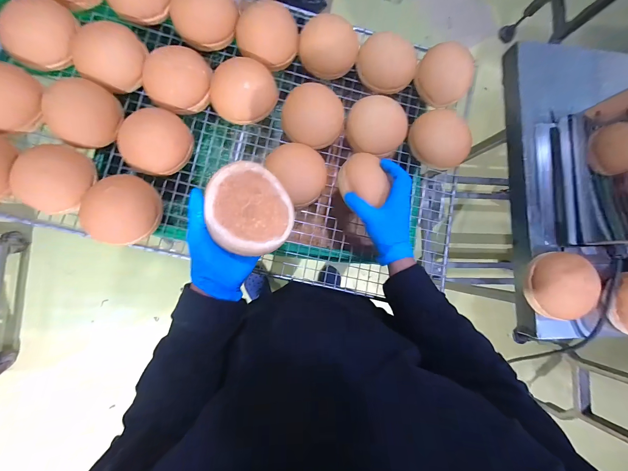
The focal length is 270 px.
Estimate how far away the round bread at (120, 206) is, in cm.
43.9
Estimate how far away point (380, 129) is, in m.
0.473
